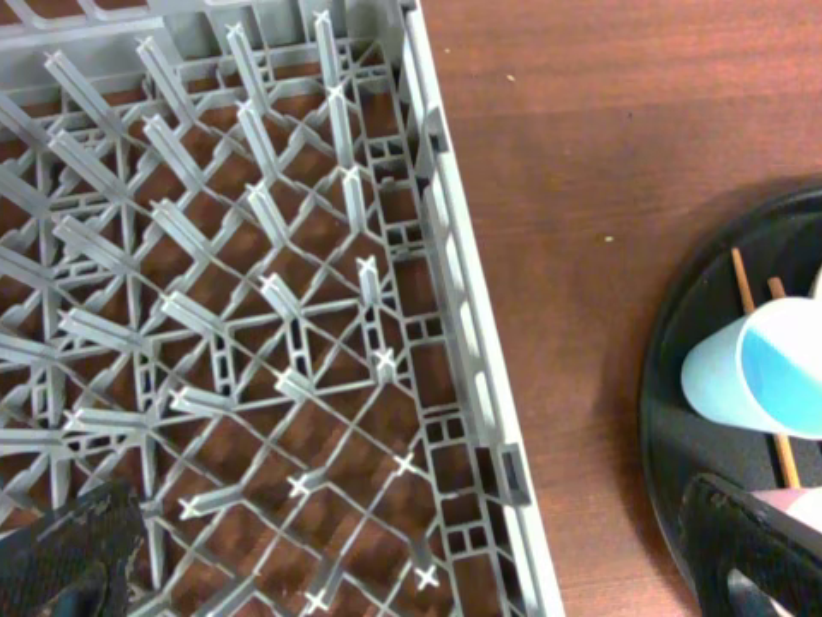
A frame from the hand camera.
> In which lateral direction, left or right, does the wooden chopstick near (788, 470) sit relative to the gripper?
Right
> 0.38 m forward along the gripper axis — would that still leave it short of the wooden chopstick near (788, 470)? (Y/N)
N
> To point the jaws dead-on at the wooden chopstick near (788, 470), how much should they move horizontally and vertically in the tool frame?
0.248 m to the right; 0.184 m down
